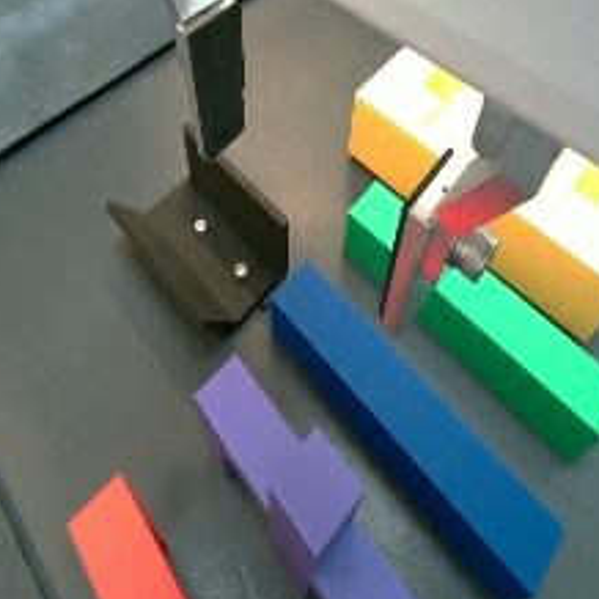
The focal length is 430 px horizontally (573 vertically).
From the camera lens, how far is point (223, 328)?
0.329m

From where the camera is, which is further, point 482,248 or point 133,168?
point 133,168

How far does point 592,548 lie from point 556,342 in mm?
98

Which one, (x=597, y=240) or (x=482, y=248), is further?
(x=597, y=240)

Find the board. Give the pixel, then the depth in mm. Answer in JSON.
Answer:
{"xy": [408, 116], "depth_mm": 361}

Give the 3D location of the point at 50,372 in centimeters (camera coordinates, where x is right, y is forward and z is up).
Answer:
(-18.4, 30.6, -4.0)

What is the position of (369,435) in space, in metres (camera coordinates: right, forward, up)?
(0.046, 0.284, -0.067)

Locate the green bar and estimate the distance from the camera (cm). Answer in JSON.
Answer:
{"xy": [484, 322], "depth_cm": 29.8}

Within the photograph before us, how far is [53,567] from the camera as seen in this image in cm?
25.2

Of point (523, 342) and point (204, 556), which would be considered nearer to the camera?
point (204, 556)

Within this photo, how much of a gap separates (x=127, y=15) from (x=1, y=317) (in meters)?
0.308

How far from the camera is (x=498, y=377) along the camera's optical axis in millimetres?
306

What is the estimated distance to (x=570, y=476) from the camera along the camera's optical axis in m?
0.293

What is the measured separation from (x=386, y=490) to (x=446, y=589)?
5.4cm

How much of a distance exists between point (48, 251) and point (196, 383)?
0.165 meters

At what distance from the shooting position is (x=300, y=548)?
189 millimetres

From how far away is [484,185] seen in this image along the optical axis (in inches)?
3.89

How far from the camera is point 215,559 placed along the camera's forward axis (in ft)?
0.851

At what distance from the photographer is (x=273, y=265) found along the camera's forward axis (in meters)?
0.348
